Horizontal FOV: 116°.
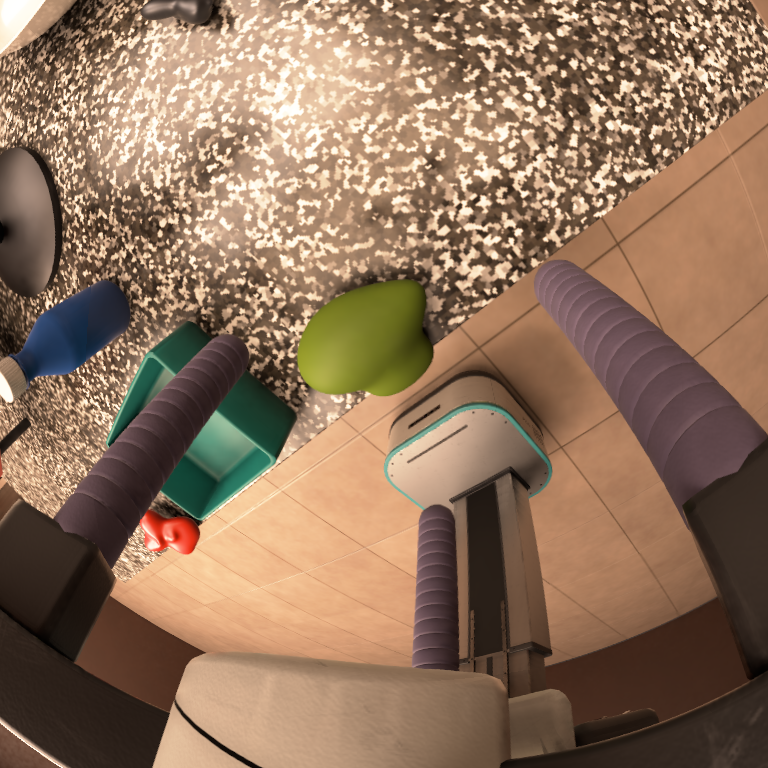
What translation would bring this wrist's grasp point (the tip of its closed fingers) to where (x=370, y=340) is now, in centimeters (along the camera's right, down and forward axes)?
(-1.6, -2.9, 8.0)

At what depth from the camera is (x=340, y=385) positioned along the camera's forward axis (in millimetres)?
231

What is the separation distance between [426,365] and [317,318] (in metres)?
0.084

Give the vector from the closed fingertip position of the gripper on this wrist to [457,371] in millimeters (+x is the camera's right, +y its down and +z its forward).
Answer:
(253, -48, 1192)

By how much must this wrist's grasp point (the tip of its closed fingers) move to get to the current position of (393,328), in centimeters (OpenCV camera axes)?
(-0.2, -3.6, 8.3)

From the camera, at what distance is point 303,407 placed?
32.3 centimetres

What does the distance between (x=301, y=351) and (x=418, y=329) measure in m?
0.076

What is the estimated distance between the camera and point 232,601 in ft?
9.306

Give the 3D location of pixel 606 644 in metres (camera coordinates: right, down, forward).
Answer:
(2.264, 2.651, 2.758)

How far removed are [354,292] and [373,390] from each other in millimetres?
67

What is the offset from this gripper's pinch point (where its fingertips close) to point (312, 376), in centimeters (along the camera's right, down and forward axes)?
(-5.2, -0.8, 8.9)

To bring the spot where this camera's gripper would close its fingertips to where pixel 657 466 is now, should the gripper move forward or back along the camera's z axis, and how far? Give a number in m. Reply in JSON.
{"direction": "back", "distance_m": 0.096}

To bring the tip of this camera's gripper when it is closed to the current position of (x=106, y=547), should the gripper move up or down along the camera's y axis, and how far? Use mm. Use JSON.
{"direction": "down", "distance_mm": 29}

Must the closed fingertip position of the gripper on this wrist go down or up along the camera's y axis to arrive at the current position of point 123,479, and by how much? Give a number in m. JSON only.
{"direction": "down", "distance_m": 0.017}

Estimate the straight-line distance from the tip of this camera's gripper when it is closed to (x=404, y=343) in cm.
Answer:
9.8

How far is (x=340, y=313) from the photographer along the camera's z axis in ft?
0.733

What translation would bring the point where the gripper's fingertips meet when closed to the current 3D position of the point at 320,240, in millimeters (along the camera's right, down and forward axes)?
(-51, -101, 103)

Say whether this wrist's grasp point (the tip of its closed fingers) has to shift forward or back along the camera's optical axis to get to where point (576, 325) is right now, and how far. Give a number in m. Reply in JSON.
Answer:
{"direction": "back", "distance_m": 0.065}

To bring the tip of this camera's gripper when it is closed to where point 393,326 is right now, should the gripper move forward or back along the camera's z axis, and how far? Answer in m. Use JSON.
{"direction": "forward", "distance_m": 0.082}

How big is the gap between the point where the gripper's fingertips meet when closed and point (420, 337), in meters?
0.117
